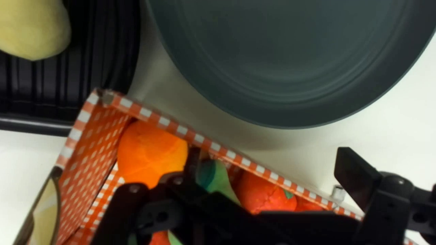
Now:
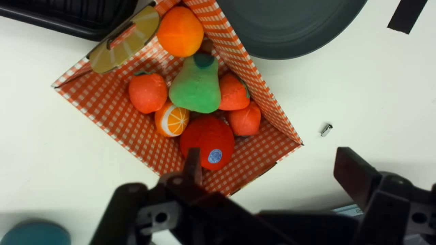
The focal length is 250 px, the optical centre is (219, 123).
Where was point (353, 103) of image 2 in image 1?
out of view
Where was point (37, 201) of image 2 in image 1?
out of view
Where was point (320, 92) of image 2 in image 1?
[408, 158]
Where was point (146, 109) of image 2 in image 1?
hidden
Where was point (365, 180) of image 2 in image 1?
on the gripper
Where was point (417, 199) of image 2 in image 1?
on the gripper
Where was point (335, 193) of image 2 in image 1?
out of view
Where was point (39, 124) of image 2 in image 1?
out of view
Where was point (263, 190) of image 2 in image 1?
out of view
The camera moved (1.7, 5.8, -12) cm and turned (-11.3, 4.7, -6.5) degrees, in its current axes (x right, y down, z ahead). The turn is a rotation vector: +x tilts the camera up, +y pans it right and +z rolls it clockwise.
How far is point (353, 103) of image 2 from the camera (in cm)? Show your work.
Same point in image 1: out of view, so can't triangulate
Estimated depth: about 45.8 cm
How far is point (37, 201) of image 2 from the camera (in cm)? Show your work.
Same point in image 1: out of view, so can't triangulate
Estimated depth: about 42.2 cm
